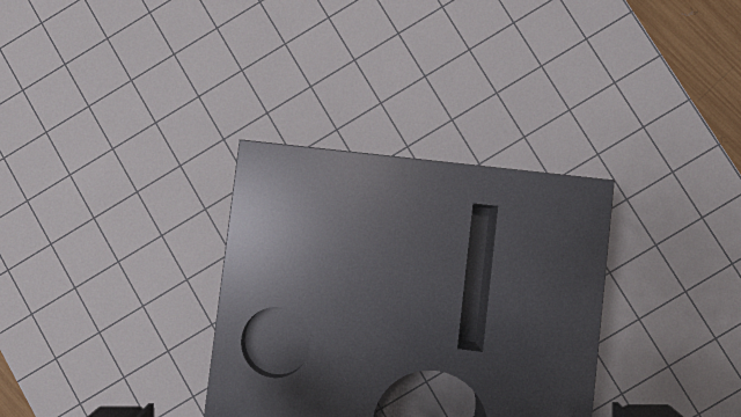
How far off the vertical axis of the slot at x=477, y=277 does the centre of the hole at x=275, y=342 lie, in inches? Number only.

3

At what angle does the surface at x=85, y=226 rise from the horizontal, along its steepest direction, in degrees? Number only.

0

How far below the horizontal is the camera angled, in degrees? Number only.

86

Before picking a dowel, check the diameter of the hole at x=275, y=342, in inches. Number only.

1

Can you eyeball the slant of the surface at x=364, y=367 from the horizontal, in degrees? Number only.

0

